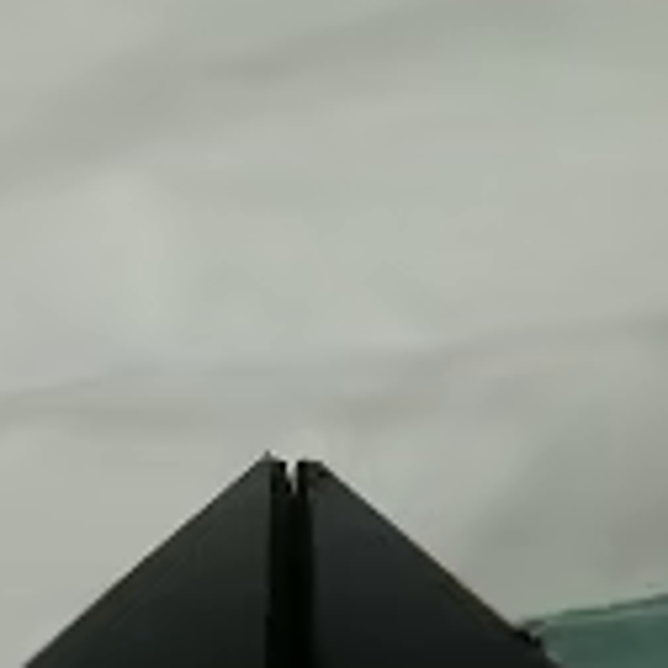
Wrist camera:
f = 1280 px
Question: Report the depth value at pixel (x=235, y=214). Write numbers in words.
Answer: thirty-one centimetres

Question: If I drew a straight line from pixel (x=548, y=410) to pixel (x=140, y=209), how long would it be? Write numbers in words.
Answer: thirteen centimetres

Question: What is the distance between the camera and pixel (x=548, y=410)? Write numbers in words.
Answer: thirty-six centimetres

